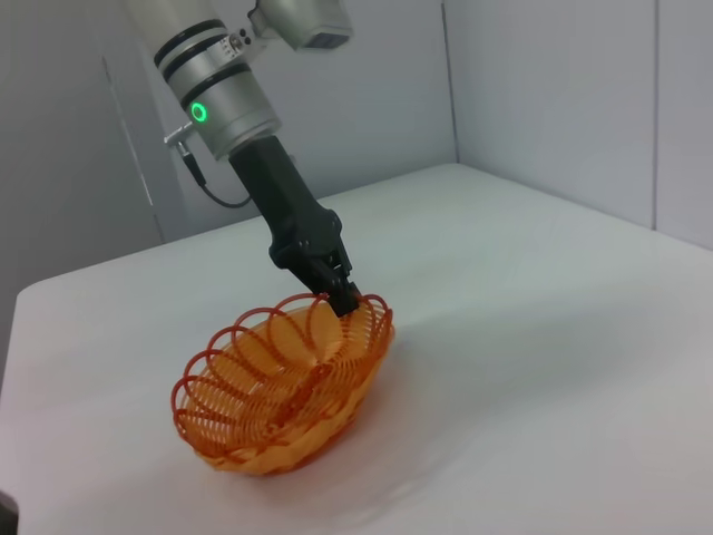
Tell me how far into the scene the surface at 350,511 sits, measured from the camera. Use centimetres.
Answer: 37 centimetres
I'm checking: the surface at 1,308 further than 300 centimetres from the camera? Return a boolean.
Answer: false
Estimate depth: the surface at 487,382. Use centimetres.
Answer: 45 centimetres
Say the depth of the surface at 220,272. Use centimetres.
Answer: 73 centimetres
